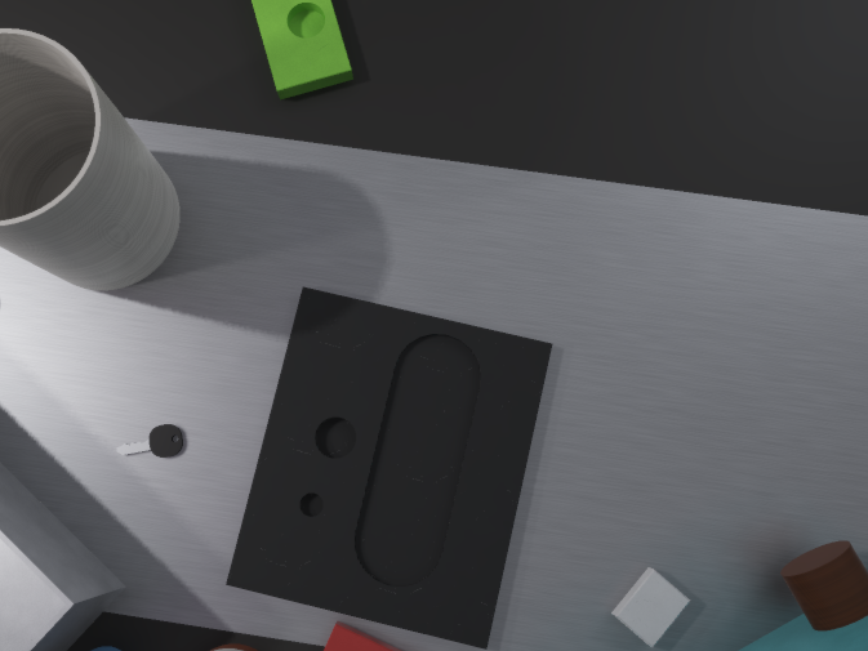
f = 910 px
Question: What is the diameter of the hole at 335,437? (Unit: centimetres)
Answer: ~2.3 centimetres

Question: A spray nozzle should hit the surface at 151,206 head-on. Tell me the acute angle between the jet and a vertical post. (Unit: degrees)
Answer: ~89°

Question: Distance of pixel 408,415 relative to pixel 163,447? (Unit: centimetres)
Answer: ~14.0 centimetres

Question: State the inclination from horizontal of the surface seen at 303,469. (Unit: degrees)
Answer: ~0°

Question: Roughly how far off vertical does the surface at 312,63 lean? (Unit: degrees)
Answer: ~90°

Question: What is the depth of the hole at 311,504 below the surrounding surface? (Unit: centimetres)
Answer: ~0.6 centimetres

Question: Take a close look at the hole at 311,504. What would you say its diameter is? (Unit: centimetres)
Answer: ~1.3 centimetres

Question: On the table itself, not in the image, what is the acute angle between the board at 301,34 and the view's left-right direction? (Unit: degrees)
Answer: ~74°

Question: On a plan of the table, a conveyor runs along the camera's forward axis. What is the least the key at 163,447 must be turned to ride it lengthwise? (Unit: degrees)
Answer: ~76°

